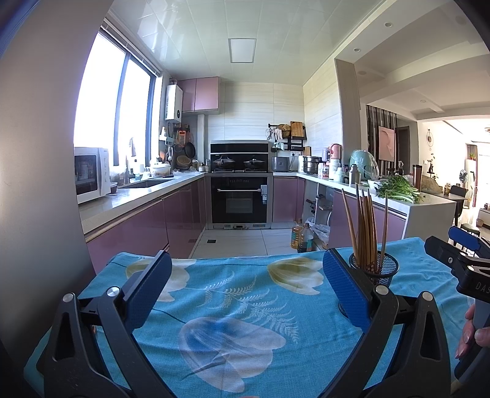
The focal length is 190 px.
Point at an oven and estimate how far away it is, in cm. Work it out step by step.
Pixel: (240, 198)
Edge pixels: (208, 200), (272, 200)
Size in the image = 272 - 208 = 64 px
Real size ~ 85.9 cm
Distance from the camera = focal length * real size / size in the image = 190 * 85.9 / 64 = 255.0 cm
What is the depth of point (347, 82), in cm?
160.9
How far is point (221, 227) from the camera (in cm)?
258.2
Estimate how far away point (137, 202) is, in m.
0.830
